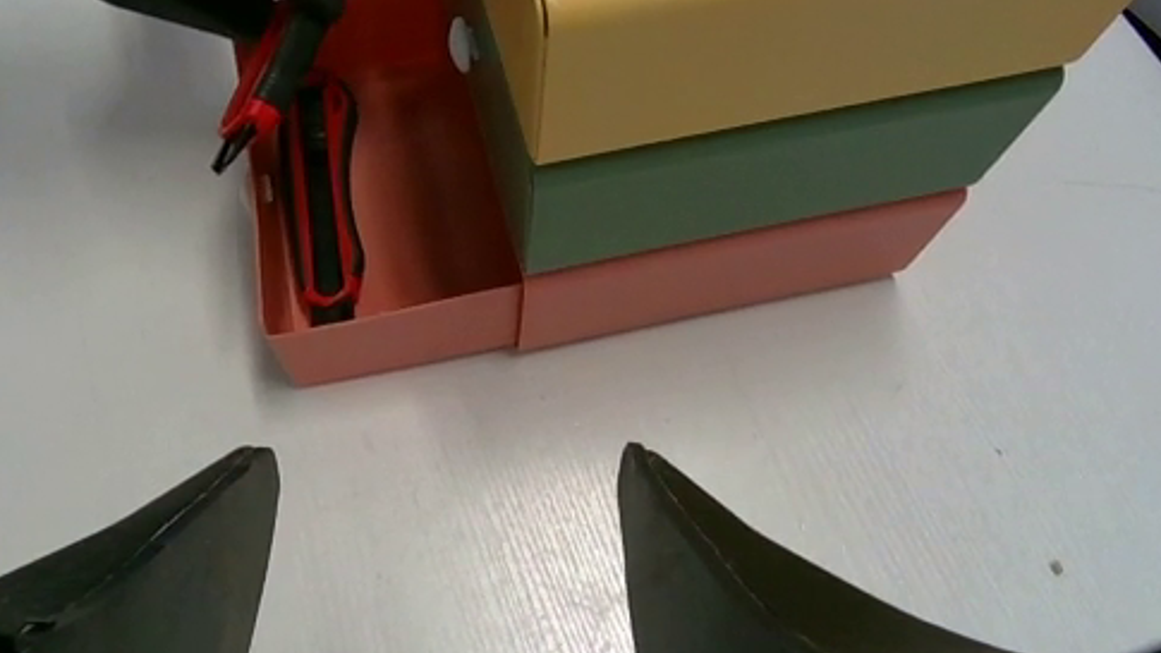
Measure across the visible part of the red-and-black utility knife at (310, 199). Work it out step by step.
Real size ≈ 3.3 cm
Opposite edges: (283, 201), (350, 198)
Size in the image = √((350 - 283)² + (201 - 198)²) = 67 px
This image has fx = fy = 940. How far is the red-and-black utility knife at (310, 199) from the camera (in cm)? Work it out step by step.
Distance from the camera = focal length · real size / size in the image = 940 · 3.3 / 67 = 46.3 cm
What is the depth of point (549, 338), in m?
0.432
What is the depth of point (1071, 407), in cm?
43.9
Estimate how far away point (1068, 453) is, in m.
0.430
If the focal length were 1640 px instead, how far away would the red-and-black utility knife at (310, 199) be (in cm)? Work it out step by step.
Distance from the camera = focal length · real size / size in the image = 1640 · 3.3 / 67 = 80.8 cm
